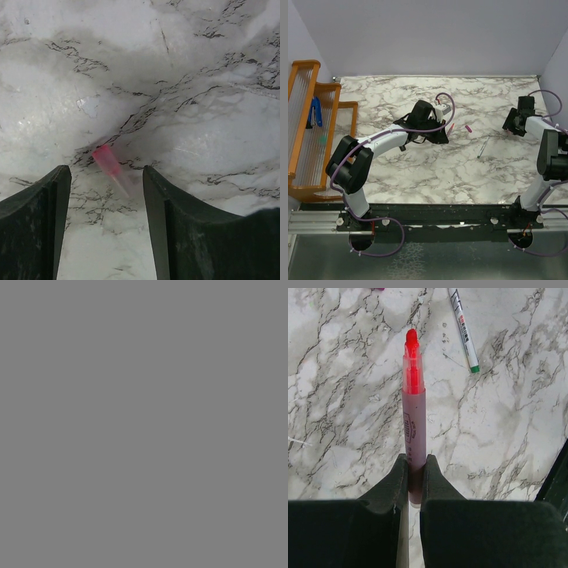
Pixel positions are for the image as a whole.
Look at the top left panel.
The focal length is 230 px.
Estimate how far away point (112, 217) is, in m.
0.176
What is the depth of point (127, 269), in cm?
18.8
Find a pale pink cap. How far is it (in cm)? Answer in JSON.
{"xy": [108, 163], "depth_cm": 16.4}
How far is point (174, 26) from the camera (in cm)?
13.5
